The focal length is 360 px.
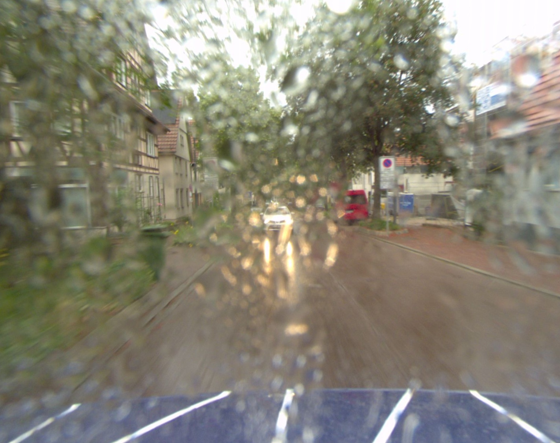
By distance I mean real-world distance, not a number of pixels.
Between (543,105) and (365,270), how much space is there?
22.4 feet

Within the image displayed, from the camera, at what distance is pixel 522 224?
9.75 m

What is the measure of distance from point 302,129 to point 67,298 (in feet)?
48.3

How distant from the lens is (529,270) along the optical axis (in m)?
7.72

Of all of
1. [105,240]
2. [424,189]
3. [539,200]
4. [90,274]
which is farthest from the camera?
[424,189]

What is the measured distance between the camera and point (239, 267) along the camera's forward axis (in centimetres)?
981

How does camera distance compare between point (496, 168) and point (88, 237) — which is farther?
point (496, 168)

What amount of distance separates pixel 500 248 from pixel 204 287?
9.14 m

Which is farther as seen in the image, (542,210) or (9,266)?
(542,210)

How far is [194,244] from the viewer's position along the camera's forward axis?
13548 mm

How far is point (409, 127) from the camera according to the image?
14.4m

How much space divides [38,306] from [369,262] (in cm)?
758

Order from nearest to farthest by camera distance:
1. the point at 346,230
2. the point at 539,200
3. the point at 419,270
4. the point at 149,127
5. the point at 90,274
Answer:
1. the point at 90,274
2. the point at 419,270
3. the point at 539,200
4. the point at 149,127
5. the point at 346,230

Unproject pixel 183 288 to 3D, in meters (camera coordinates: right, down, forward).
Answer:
(-1.92, 1.34, 7.31)

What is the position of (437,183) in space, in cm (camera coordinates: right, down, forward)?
(1644, -392, 3640)

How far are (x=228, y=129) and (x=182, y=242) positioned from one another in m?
13.6

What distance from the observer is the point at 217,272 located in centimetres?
911

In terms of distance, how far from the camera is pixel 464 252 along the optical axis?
1085cm

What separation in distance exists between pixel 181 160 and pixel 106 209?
1638 centimetres

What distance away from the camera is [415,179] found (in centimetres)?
3619

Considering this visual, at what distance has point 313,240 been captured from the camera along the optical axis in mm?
15613

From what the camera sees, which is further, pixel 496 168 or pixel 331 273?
pixel 496 168

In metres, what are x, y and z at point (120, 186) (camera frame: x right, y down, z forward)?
(-6.63, -1.47, 15.16)
